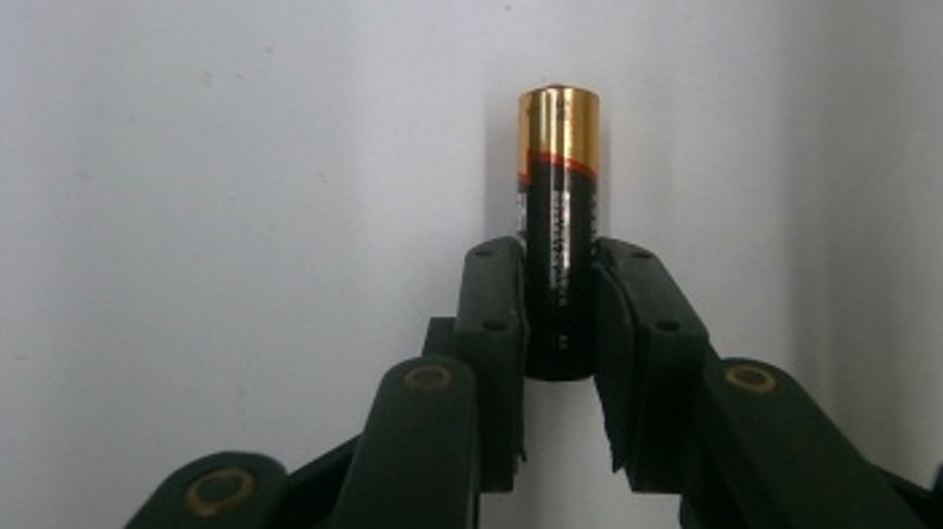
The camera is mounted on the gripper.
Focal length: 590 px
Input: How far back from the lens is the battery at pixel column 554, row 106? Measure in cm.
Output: 8.8cm.
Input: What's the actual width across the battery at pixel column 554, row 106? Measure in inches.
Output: 0.5in.
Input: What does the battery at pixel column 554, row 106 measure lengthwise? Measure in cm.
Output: 4.4cm.
